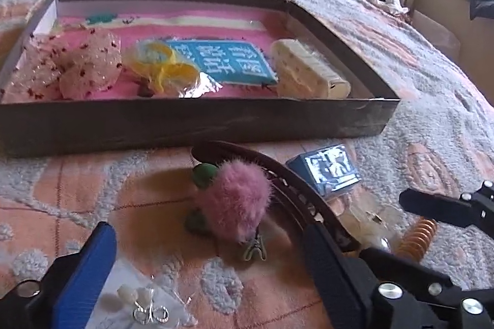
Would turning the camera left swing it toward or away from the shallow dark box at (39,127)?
Toward.
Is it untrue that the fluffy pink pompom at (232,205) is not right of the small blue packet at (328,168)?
No.
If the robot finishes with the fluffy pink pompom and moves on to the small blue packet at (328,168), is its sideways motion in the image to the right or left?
Right.
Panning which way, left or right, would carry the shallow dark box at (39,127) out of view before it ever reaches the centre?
Right.
